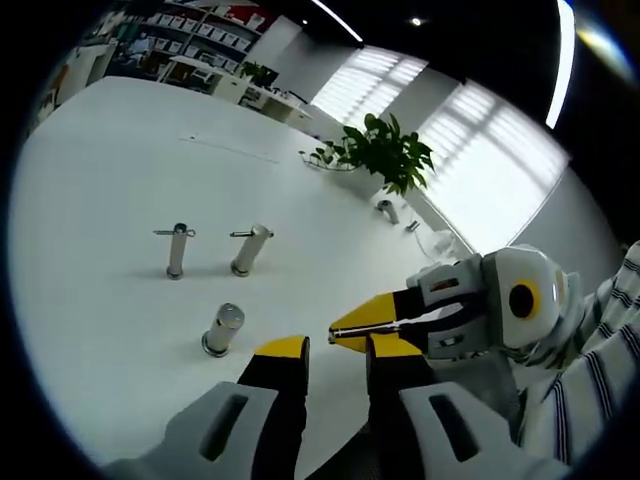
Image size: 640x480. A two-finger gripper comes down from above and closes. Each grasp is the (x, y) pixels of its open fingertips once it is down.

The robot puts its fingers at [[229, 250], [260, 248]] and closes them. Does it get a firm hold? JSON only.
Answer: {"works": false, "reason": "too_narrow"}

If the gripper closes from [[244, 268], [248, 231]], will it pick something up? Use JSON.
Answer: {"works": true}

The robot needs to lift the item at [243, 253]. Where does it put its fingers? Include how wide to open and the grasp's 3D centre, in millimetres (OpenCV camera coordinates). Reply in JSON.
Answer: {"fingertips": [[235, 239], [261, 259]], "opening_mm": 37, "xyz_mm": [-93, 6, 217]}

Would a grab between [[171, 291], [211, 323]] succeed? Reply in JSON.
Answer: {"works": false, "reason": "finger_hits_object"}

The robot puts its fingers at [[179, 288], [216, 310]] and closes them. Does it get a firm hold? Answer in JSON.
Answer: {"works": false, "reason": "finger_hits_object"}

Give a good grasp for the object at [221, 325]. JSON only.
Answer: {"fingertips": [[200, 317], [244, 345]]}

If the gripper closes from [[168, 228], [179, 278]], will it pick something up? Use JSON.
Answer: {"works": true}

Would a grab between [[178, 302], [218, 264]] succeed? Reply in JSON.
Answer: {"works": false, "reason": "misses"}

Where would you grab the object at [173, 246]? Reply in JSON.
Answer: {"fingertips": [[170, 241], [183, 261]]}

